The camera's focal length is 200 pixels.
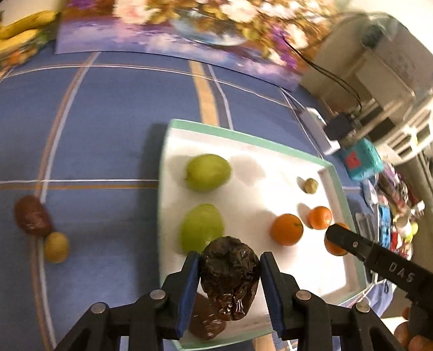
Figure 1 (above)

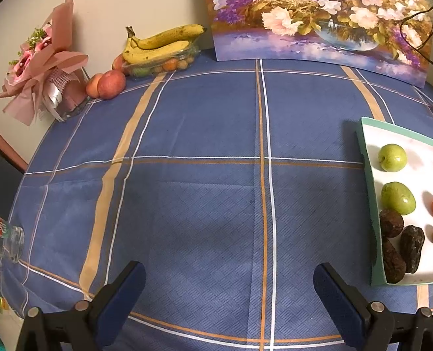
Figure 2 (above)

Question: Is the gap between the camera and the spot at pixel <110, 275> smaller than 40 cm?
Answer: yes

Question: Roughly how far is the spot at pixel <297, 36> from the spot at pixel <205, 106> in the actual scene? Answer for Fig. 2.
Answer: My estimate is 27.2 cm.

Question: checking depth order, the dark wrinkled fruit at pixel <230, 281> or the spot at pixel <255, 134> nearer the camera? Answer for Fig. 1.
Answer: the dark wrinkled fruit at pixel <230, 281>

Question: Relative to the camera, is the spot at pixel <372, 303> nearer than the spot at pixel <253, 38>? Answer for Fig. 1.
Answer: yes

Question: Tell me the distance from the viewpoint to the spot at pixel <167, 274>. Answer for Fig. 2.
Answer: Roughly 19.3 cm.

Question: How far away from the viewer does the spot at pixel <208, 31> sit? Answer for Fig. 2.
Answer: I'd say 44.1 cm.

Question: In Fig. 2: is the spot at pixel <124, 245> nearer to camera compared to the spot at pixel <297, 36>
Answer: yes

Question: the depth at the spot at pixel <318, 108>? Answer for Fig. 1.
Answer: It's about 53.6 cm away.

